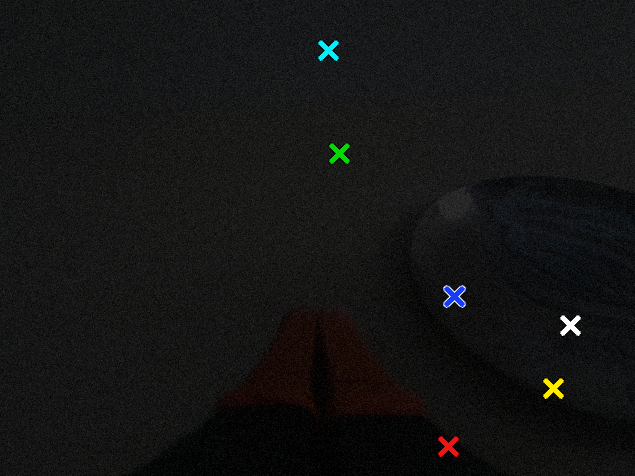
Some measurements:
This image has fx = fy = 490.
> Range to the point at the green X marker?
roughly 535 mm
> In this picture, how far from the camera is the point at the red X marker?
roughly 68 mm
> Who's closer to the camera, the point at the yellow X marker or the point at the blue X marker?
the point at the yellow X marker
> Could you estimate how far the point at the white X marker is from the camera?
roughly 325 mm
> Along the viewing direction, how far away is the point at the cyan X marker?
roughly 601 mm
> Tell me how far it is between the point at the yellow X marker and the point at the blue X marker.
roughly 86 mm
